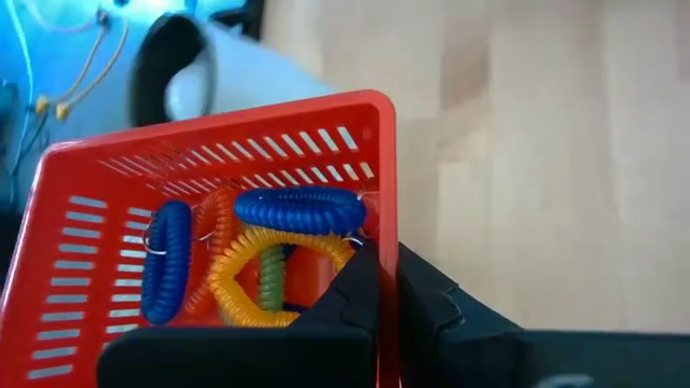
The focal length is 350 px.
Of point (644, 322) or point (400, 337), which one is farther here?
point (644, 322)

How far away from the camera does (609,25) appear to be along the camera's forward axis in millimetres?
299

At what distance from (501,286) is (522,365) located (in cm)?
28.7

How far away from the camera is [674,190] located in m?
0.259

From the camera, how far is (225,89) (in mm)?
215

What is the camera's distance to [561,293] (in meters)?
0.276

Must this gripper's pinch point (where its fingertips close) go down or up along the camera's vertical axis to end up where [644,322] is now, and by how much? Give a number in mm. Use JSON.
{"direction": "down", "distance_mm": 72}

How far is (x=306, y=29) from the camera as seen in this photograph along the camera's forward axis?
43.8cm

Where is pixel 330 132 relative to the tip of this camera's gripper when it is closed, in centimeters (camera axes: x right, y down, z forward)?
(-1.7, -4.3, 1.6)

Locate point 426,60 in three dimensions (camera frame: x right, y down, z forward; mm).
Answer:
(81, -143, 363)

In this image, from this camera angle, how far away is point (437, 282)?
0.077 m

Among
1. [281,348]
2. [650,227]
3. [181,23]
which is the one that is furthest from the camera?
[650,227]

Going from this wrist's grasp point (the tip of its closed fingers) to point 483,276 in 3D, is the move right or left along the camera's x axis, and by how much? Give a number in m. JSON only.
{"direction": "right", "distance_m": 0.107}

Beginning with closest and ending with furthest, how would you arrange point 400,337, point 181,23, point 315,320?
point 315,320
point 400,337
point 181,23

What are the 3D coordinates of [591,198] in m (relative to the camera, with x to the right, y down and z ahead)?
(0.197, 0.001, 0.280)

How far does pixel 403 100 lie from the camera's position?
36.5 centimetres

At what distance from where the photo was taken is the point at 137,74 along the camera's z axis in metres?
0.252

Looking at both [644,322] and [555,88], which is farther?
[555,88]

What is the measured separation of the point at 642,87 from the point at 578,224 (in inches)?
4.82

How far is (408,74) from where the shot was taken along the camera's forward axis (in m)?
0.369

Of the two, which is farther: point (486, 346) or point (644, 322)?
point (644, 322)

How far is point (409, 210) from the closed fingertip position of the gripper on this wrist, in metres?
0.235

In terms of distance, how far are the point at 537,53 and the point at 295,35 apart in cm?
28.1

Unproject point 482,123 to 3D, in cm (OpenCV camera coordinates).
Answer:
(12.6, -7.0, 32.7)

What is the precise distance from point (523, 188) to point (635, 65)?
133 millimetres

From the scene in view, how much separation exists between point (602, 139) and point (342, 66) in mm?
268

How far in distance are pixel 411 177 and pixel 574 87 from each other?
16.0 cm
